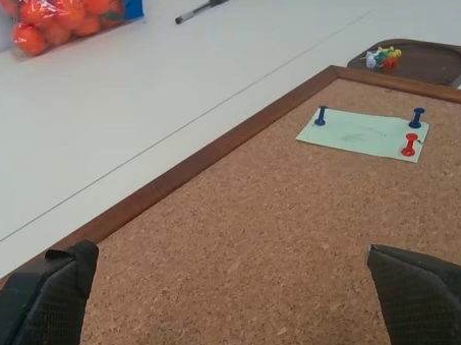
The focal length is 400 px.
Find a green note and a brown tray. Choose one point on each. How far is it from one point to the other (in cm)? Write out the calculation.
Green note: at (351, 131), depth: about 26.8 cm
Brown tray: at (437, 63), depth: about 33.6 cm
Offset in the image plane: about 12.4 cm
Depth offset = 33.6 - 26.8 = 6.8 cm
Total distance = sqrt(offset in the image plane^2 + depth offset^2) = sqrt(12.4^2 + 6.8^2) = 14.1 cm
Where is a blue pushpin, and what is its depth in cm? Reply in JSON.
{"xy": [418, 111], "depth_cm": 25.4}
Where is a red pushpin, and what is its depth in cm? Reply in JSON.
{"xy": [412, 136], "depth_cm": 23.3}
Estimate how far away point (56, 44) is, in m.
0.55
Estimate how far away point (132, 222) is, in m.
0.23
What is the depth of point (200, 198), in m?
0.23
